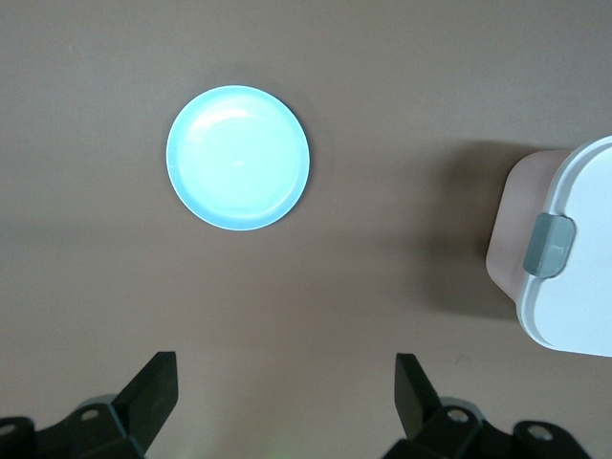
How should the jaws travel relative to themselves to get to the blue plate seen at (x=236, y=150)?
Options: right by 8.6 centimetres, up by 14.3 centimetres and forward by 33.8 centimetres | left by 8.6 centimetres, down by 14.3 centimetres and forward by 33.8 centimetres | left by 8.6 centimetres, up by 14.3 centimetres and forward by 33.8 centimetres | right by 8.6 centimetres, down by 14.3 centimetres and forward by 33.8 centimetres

left by 8.6 centimetres, up by 14.3 centimetres and forward by 33.8 centimetres

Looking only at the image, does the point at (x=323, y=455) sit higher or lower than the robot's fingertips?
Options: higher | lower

lower

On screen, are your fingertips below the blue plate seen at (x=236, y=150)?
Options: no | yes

yes

